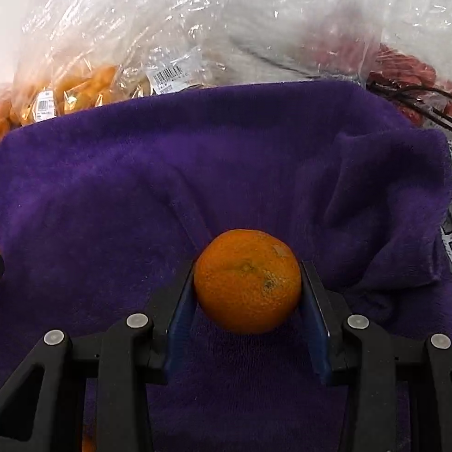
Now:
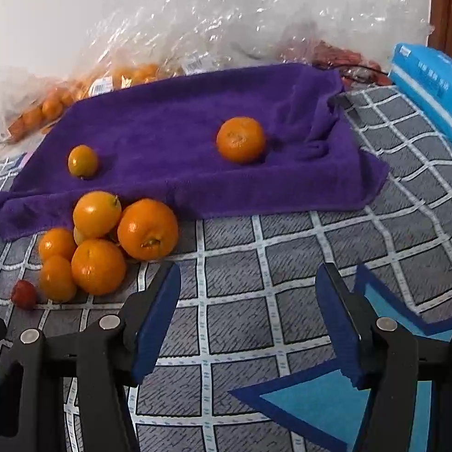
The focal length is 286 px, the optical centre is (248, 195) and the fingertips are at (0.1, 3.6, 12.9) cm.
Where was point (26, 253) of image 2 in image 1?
out of view
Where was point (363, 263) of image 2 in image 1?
out of view
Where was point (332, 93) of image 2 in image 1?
[430, 196]
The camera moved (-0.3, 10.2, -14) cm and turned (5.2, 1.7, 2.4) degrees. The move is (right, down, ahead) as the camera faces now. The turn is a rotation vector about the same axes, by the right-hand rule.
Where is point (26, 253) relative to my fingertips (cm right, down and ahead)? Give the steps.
Same point in image 1: out of view, so can't triangulate
Depth by eye ≈ 20.1 cm
Right of the camera ≈ -20.5 cm
Down from the camera ≈ 5.3 cm
Offset = (right, down, depth) - fingertips = (-20.5, 5.3, 20.1) - (0.1, 3.6, 12.9) = (-20.6, 1.7, 7.2) cm
Between the fingers? no
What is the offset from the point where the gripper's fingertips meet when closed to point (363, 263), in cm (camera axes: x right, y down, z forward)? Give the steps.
Same point in image 1: out of view, so can't triangulate
Depth by eye ≈ 17.0 cm
Right of the camera ≈ 7.4 cm
Down from the camera ≈ 4.4 cm
Offset = (right, down, depth) - fingertips = (7.4, 4.4, 17.0) - (0.1, 3.6, 12.9) = (7.3, 0.8, 4.1) cm
Between the fingers? no
